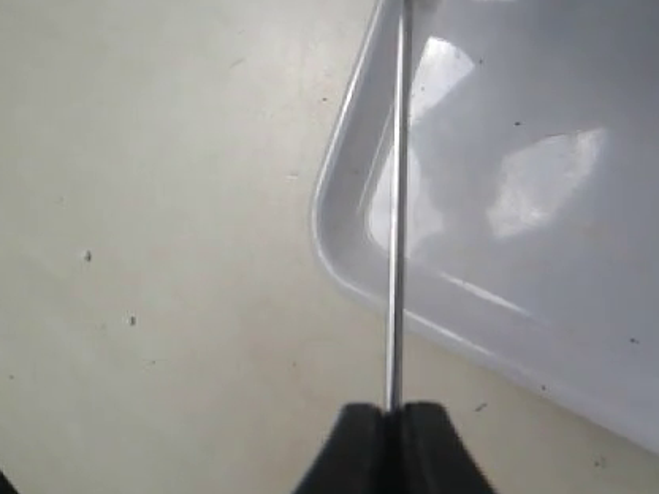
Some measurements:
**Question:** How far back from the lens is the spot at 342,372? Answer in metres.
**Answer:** 0.275 metres

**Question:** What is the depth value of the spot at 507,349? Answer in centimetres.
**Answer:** 23.0 centimetres

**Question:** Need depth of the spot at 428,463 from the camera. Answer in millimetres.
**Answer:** 95 millimetres

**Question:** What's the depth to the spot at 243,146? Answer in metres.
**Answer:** 0.322 metres

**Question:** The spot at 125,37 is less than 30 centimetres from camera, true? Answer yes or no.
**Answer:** No

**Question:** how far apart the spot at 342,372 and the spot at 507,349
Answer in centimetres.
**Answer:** 6.7 centimetres

